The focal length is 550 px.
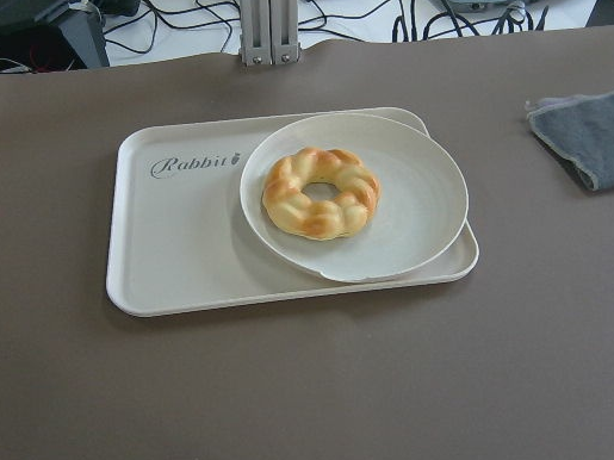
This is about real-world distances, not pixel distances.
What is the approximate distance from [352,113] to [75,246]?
0.935 ft

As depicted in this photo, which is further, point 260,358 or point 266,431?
point 260,358

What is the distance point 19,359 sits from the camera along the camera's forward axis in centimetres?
40.5

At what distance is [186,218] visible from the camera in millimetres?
494

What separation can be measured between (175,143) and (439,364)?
0.330 m

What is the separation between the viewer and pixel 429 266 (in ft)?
1.508

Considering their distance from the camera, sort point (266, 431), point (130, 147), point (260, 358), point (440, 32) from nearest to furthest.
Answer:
point (266, 431), point (260, 358), point (130, 147), point (440, 32)

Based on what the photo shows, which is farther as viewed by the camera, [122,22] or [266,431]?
[122,22]

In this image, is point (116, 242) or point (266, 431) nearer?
point (266, 431)

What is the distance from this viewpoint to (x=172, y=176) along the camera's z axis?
0.527 meters

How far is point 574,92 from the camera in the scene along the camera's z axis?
0.621m

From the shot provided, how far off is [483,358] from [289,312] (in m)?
0.150

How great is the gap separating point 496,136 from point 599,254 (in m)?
0.161

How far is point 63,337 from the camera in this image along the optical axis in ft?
1.365

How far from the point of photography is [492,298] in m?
0.446

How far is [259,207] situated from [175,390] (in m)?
0.175

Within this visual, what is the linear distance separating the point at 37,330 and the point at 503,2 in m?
0.854

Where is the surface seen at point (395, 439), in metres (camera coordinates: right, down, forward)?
(0.059, 0.141, 0.372)

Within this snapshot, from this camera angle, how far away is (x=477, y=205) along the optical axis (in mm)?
510

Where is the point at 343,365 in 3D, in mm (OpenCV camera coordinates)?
(27, 99, 406)

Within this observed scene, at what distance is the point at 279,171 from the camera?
1.615ft

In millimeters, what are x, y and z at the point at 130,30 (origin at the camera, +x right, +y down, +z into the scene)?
(-281, -318, 883)

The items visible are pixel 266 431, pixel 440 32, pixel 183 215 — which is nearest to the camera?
pixel 266 431
